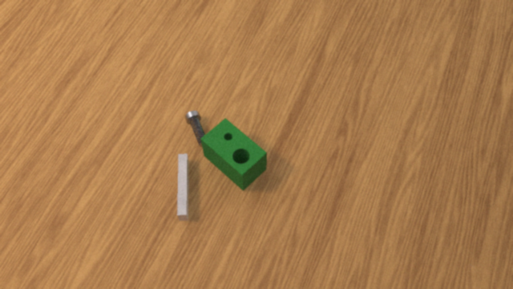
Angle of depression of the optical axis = 60 deg
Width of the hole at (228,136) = 1.0 centimeters
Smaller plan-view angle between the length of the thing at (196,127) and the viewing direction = 22 deg
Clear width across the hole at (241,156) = 1.9 centimeters
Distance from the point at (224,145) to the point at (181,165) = 5.6 centimeters
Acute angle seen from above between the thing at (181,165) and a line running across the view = 87 deg
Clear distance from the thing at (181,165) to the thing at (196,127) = 1.9 centimeters
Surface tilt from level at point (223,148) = 0 deg
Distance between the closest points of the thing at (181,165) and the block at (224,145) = 1.8 centimeters
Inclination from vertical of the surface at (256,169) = 0 deg
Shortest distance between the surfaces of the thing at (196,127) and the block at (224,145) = 0.5 centimeters
